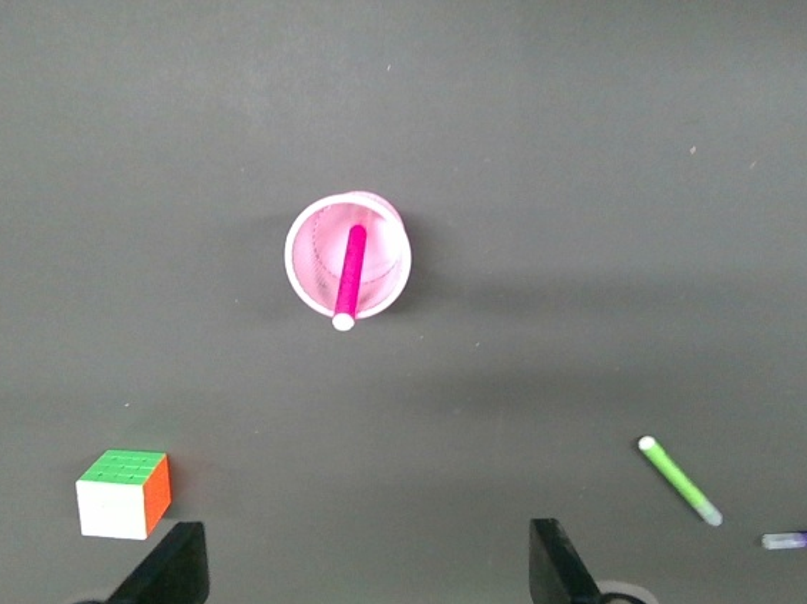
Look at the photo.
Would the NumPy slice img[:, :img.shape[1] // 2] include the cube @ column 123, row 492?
yes
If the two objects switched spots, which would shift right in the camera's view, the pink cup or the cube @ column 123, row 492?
the cube
